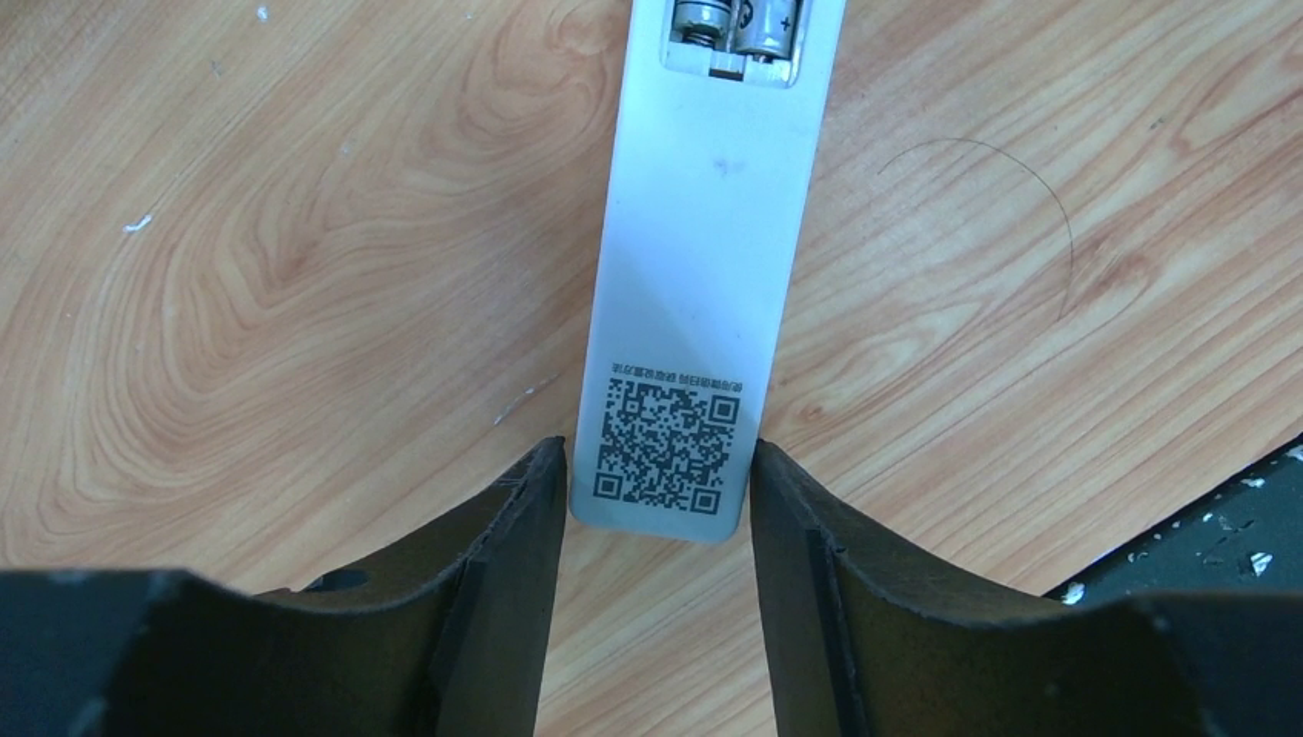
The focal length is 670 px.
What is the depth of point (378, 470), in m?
0.154
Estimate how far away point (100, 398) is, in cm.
15.0
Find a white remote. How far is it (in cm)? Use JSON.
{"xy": [730, 57], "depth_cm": 11.2}
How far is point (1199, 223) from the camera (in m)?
0.137
